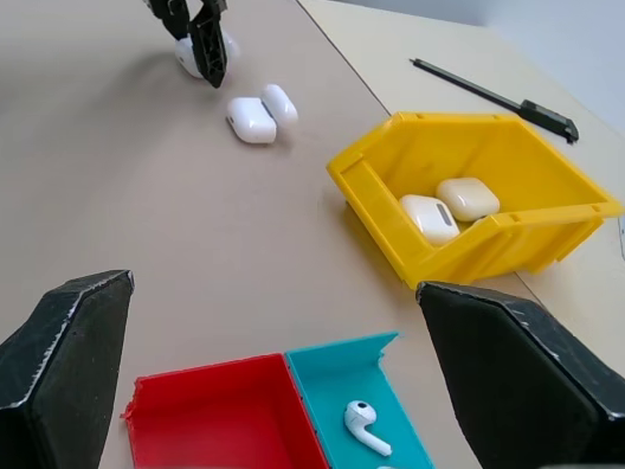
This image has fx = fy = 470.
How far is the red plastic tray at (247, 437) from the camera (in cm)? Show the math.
Real span ≈ 8.1 cm
Edge pixels: (133, 458), (310, 426)
Apparent span = √((310 − 133)² + (458 − 426)²) = 180 px
Distance from the camera = focal length × real span / apparent span = 470 × 8.1 / 180 = 21.1 cm
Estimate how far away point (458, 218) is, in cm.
39.3
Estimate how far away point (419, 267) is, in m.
0.295
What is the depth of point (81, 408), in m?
0.070
